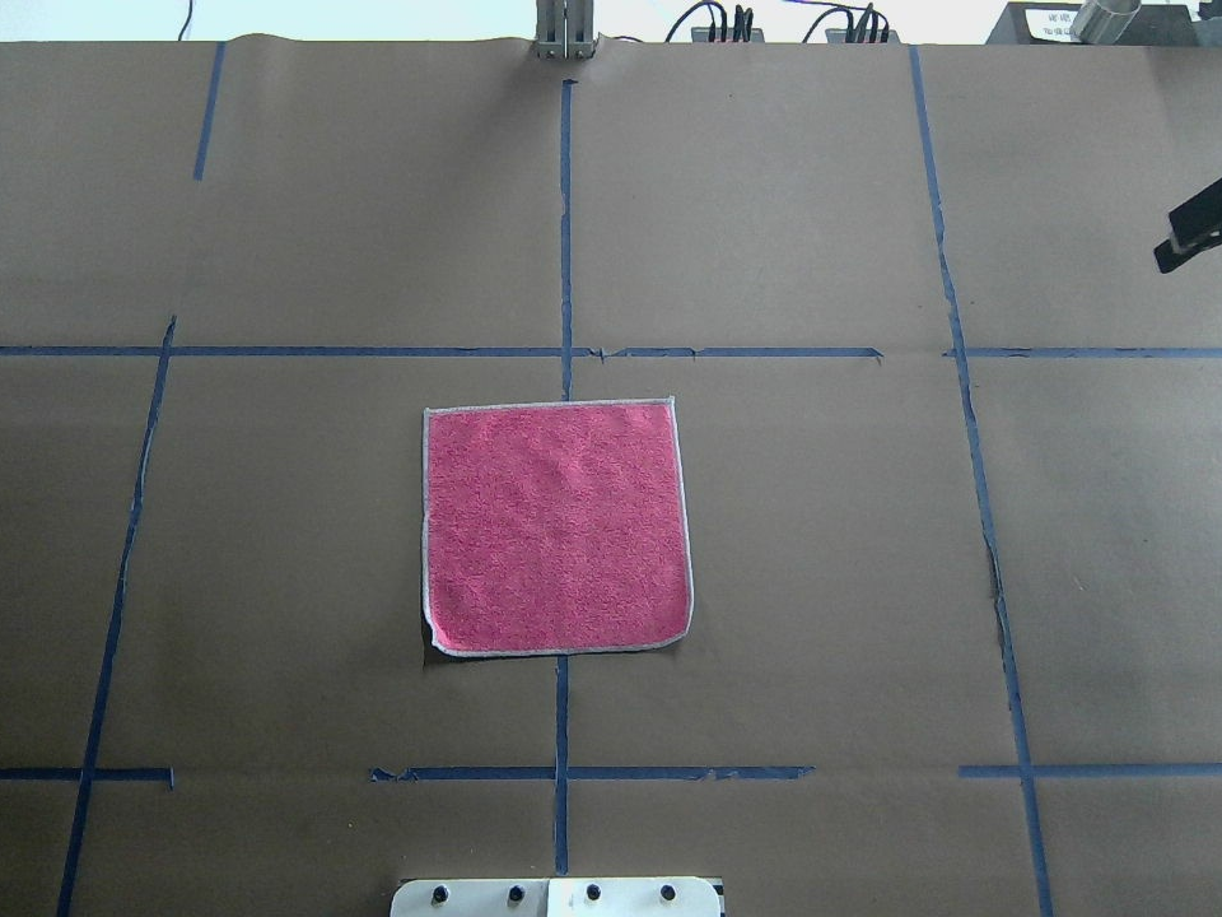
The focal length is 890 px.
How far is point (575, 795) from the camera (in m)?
0.753
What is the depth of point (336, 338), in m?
0.898
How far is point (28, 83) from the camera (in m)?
1.017
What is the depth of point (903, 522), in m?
0.837
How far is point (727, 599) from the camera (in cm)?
80.9
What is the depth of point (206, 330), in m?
0.899
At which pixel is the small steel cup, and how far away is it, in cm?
(1096, 22), 107.7 cm
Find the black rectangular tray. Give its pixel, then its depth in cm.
(1020, 23), 110.1 cm
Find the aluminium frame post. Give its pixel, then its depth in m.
(564, 29), 0.992 m
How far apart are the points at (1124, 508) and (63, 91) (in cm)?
121.1
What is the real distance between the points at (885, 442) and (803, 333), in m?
0.138
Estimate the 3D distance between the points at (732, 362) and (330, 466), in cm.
40.8
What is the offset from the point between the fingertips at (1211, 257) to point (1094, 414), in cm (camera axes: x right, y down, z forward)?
2.1, 11.1, 19.4
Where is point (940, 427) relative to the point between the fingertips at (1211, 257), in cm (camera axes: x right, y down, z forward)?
-13.6, 12.4, 18.2
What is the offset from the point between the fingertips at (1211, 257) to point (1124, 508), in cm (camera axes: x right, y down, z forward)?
3.1, 20.2, 16.1
